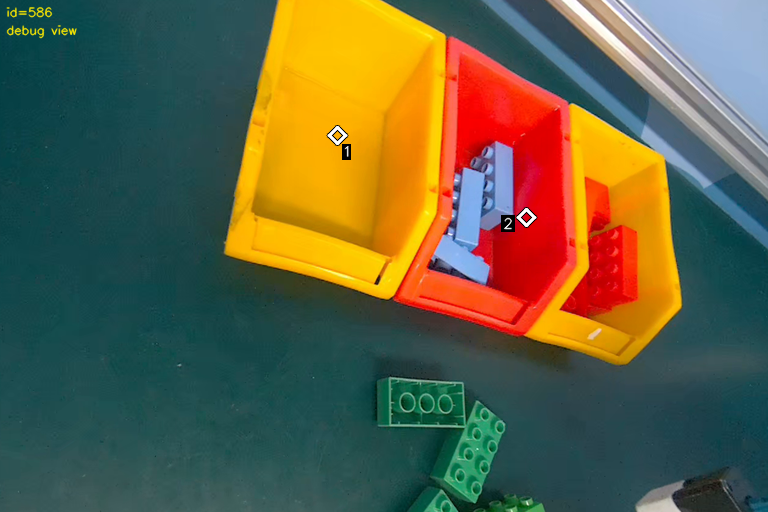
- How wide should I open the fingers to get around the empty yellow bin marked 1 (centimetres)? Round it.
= 12
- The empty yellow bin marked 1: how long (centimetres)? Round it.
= 19
